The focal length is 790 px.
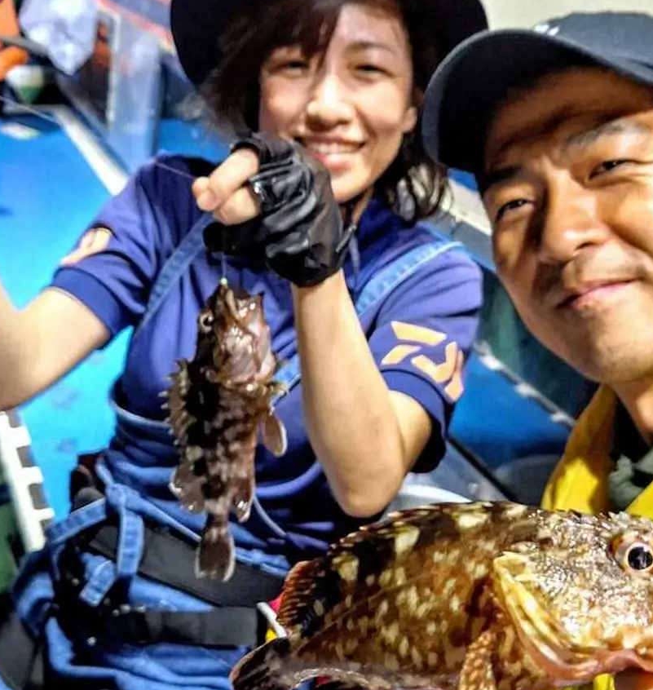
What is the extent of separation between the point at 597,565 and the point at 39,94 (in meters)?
7.62

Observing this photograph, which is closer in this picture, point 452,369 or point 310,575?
point 310,575

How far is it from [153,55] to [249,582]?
14.0 feet

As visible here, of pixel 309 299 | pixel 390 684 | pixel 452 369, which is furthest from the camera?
pixel 452 369

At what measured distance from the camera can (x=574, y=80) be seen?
1126 millimetres

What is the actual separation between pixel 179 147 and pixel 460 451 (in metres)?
2.91

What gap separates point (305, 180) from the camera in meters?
1.07

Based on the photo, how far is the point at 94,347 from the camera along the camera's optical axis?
172cm

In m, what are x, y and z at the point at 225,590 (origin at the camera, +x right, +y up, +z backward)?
(-0.20, -0.48, -1.53)

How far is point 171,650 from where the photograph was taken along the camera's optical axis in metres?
1.52

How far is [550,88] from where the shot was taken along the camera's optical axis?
3.75ft

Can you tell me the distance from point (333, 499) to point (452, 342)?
395 millimetres

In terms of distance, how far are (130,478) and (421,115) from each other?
93cm

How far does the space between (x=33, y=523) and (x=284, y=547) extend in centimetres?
93

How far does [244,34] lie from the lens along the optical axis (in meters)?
1.52

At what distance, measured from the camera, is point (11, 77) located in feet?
22.2

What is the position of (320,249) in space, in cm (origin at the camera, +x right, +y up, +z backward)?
(-1, 13, -108)

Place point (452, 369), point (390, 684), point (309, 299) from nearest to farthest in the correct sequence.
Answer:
1. point (390, 684)
2. point (309, 299)
3. point (452, 369)

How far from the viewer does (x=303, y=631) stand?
39.4 inches

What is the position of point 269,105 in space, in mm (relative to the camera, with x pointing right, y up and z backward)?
(-103, 429, -1416)

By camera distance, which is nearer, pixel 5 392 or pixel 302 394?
pixel 302 394

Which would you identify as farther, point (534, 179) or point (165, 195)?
point (165, 195)

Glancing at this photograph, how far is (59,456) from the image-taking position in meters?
2.79
